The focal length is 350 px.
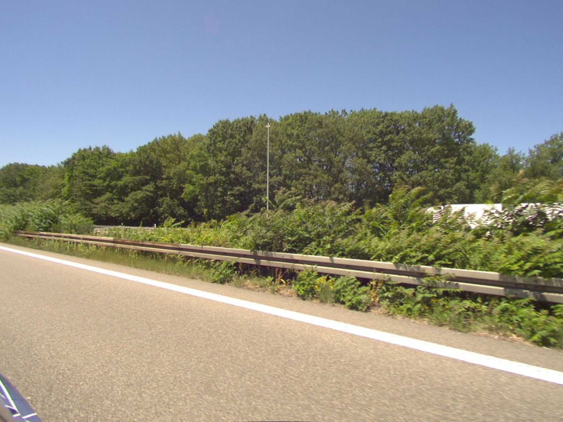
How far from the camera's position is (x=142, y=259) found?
11.0m

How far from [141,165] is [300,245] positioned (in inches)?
2771

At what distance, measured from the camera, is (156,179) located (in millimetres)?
75864

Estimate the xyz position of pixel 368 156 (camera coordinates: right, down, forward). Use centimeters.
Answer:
(1447, -884, 5850)

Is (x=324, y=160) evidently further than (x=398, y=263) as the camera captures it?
Yes

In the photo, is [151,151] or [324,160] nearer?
[324,160]

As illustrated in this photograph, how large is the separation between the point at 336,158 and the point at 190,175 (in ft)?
89.4

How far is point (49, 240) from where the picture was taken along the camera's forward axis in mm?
17005

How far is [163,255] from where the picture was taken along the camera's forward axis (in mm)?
10842

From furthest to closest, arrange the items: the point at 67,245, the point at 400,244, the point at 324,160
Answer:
the point at 324,160
the point at 67,245
the point at 400,244

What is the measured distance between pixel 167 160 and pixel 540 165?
2733 inches

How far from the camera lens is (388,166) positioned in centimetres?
6045

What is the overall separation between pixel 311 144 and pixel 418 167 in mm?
19425

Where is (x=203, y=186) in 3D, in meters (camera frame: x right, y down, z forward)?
(-13.98, -4.26, 62.77)

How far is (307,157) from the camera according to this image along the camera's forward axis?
214ft

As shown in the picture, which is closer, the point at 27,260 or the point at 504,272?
the point at 504,272

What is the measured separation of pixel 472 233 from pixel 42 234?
18636mm

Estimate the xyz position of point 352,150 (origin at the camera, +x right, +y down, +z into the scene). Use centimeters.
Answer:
(1160, -961, 5737)

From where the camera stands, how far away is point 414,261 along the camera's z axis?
5.70 meters

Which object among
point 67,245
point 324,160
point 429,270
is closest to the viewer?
point 429,270

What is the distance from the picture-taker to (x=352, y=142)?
58725mm

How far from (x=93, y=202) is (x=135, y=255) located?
75.6 m

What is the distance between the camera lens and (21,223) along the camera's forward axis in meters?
20.1
